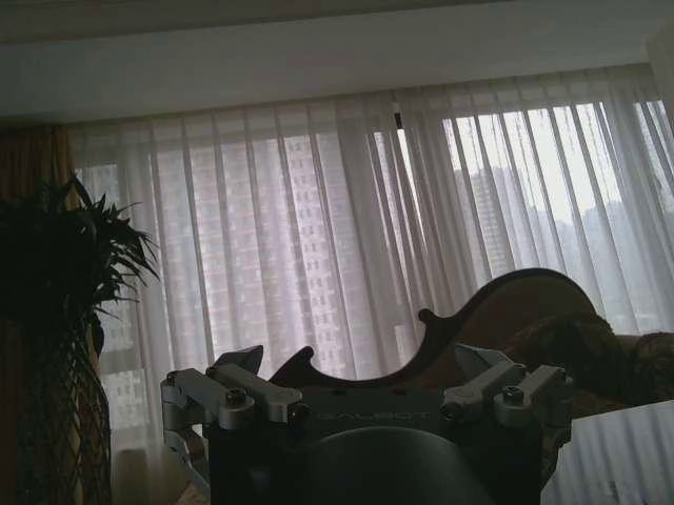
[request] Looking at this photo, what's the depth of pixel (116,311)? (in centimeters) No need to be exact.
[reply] 230 cm, roughly.
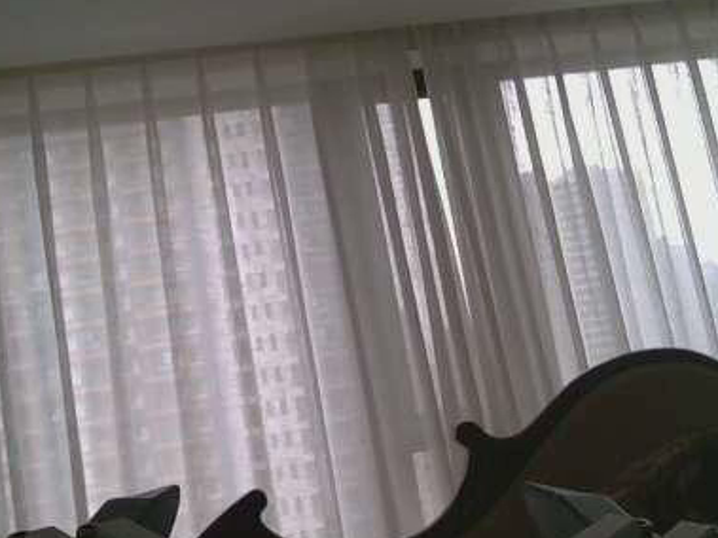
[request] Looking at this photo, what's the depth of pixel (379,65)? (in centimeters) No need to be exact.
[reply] 269 cm, roughly.
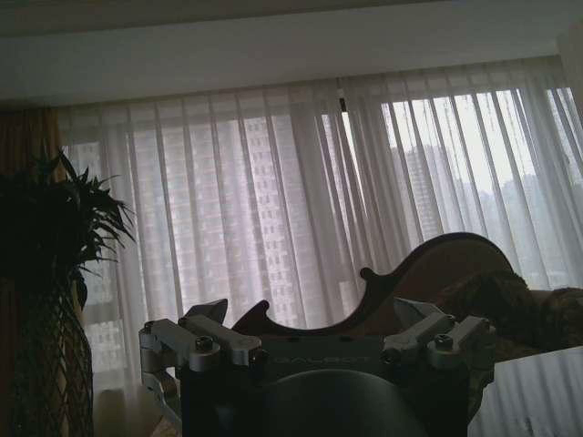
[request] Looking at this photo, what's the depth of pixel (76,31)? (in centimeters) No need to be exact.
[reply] 159 cm, roughly.
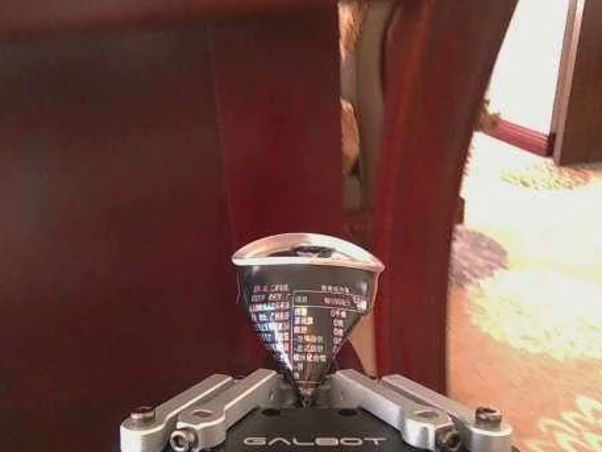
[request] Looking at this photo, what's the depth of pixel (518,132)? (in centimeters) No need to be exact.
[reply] 214 cm, roughly.
